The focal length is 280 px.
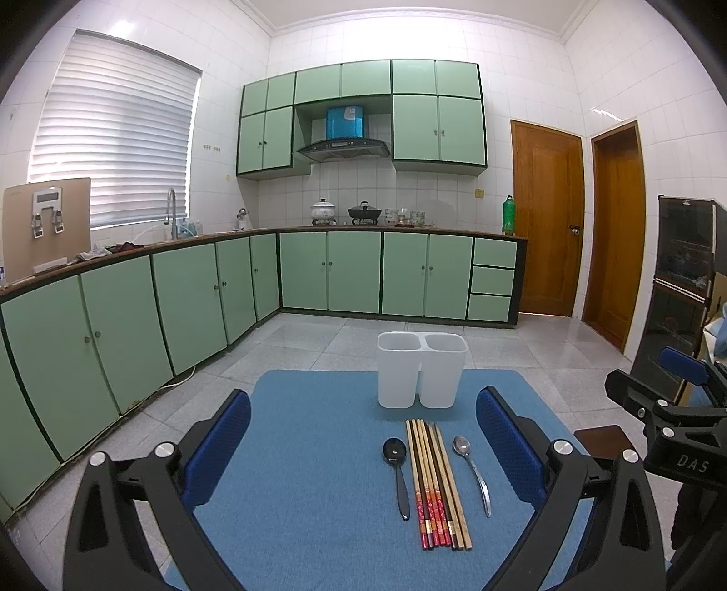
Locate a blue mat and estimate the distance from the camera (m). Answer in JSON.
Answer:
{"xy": [317, 477], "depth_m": 0.325}

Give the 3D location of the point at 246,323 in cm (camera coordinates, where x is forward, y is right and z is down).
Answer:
(195.5, -87.3, 10.3)

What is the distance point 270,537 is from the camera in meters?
0.22

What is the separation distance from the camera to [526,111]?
1.96 m

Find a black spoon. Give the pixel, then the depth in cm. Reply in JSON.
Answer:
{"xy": [397, 473], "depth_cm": 33.0}

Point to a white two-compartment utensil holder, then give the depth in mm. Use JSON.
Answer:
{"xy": [421, 369], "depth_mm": 454}

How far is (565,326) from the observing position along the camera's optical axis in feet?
7.27

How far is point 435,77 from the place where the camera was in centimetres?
171.6

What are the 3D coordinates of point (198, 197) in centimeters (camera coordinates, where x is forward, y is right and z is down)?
(192.1, -139.1, -94.5)

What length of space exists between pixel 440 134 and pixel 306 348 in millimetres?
1978

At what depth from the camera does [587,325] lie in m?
2.23

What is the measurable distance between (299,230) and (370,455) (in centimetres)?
219.1

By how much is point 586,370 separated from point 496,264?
3.589 feet

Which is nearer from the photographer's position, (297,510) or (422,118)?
(297,510)

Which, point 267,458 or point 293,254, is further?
point 293,254

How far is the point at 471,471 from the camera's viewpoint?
0.33 meters

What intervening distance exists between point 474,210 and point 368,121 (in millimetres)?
1391

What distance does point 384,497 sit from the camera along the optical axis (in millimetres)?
294

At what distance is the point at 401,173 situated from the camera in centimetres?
247.6

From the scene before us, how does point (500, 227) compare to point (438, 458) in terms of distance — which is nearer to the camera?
point (438, 458)

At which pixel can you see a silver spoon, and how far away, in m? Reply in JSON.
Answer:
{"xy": [472, 468], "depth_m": 0.329}
